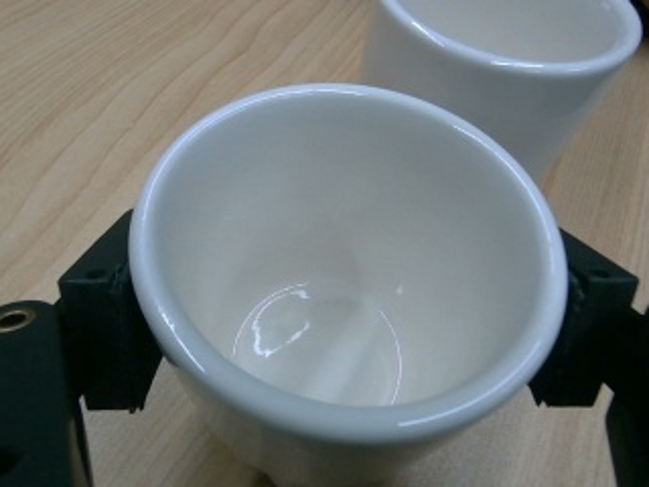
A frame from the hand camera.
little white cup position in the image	x=345, y=295
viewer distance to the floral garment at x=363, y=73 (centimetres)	no floral garment in this image
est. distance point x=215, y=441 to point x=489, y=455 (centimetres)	7
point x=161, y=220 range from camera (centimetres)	6
